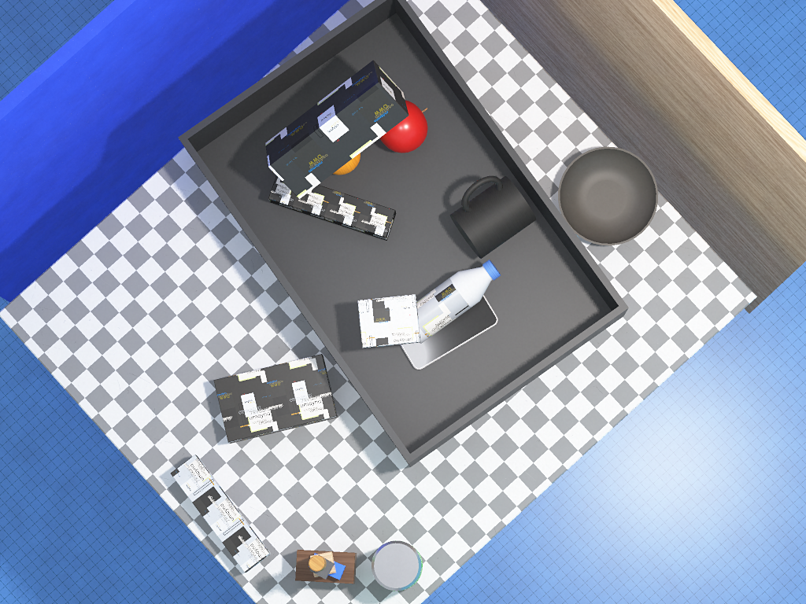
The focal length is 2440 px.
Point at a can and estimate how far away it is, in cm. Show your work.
Location: (397, 565)
Endpoints: (371, 565), (422, 565)
Span in pixels = 422 - 371 = 51 px
True span ≈ 7.4 cm
Distance = focal length * true span / span in pixels = 2440 * 7.4 / 51 = 354.0 cm
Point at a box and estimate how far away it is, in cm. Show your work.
Location: (220, 513)
Endpoints: (183, 463), (258, 563)
Span in pixels = sqrt((258 - 183)^2 + (563 - 463)^2) = 125 px
True span ≈ 18.9 cm
Distance = focal length * true span / span in pixels = 2440 * 18.9 / 125 = 368.9 cm
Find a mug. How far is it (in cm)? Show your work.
Location: (492, 215)
Endpoints: (461, 232), (518, 191)
Span in pixels = sqrt((518 - 461)^2 + (232 - 191)^2) = 70 px
True span ≈ 10.7 cm
Distance = focal length * true span / span in pixels = 2440 * 10.7 / 70 = 373.0 cm
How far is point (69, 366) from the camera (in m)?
3.752
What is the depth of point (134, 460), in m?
3.733
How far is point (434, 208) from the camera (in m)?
3.761
